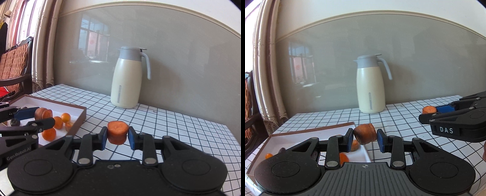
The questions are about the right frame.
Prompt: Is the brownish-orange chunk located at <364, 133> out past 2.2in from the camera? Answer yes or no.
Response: yes

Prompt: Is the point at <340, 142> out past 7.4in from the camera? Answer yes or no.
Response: no

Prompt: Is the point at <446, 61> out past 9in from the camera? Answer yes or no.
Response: yes

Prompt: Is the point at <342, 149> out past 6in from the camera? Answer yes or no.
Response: no

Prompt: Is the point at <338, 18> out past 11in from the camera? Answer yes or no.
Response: yes

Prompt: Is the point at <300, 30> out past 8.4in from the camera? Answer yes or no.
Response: yes

